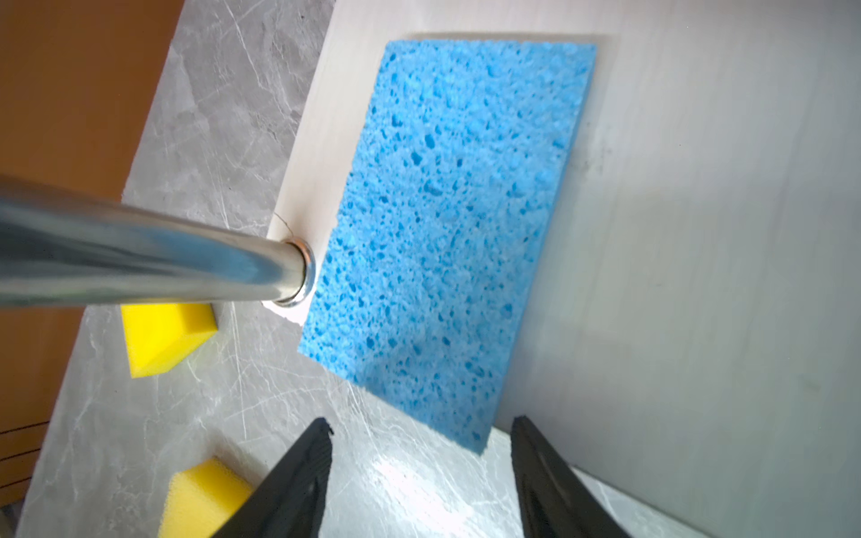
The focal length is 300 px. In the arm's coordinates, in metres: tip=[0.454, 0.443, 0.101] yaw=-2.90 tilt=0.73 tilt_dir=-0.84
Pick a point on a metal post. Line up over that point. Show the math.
Metal post: pixel (85, 251)
Where the gripper would land: (419, 430)
Error right in the image ≈ -0.062 m
Error up in the image ≈ 0.048 m
Image right, in the arm's axes = (cos(yaw), sin(yaw)) = (cos(-2.90), sin(-2.90)) = (-0.971, -0.239)
Image up, in the arm's axes = (-sin(yaw), cos(yaw)) = (0.239, -0.971)
Move = error right · image right + error up · image up = -0.062 · (-0.971, -0.239) + 0.048 · (0.239, -0.971) = (0.072, -0.032) m
New position = tip + move = (0.454, 0.443) + (0.072, -0.032) = (0.526, 0.411) m
Length of the move = √(0.072² + (-0.032)²) = 0.079 m
Lined up before moving (within 0.02 m)? 0.079 ≥ 0.02, so no
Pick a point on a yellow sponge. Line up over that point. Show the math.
Yellow sponge: pixel (166, 329)
Where the gripper would land: (419, 430)
Error right in the image ≈ -0.234 m
Error up in the image ≈ 0.024 m
Image right, in the arm's axes = (cos(yaw), sin(yaw)) = (cos(-2.90), sin(-2.90)) = (-0.971, -0.239)
Image up, in the arm's axes = (-sin(yaw), cos(yaw)) = (0.239, -0.971)
Move = error right · image right + error up · image up = -0.234 · (-0.971, -0.239) + 0.024 · (0.239, -0.971) = (0.233, 0.033) m
New position = tip + move = (0.454, 0.443) + (0.233, 0.033) = (0.687, 0.476) m
Length of the move = √(0.233² + 0.033²) = 0.235 m
Lined up before moving (within 0.02 m)? 0.235 ≥ 0.02, so no
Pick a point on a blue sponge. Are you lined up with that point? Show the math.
Blue sponge: pixel (464, 148)
Where the gripper would land: (419, 430)
Error right in the image ≈ 0.018 m
Error up in the image ≈ 0.085 m
Image right, in the arm's axes = (cos(yaw), sin(yaw)) = (cos(-2.90), sin(-2.90)) = (-0.971, -0.239)
Image up, in the arm's axes = (-sin(yaw), cos(yaw)) = (0.239, -0.971)
Move = error right · image right + error up · image up = 0.018 · (-0.971, -0.239) + 0.085 · (0.239, -0.971) = (0.003, -0.087) m
New position = tip + move = (0.454, 0.443) + (0.003, -0.087) = (0.457, 0.356) m
Length of the move = √(0.003² + (-0.087)²) = 0.087 m
Lined up (within 0.02 m)? 0.087 ≥ 0.02, so no
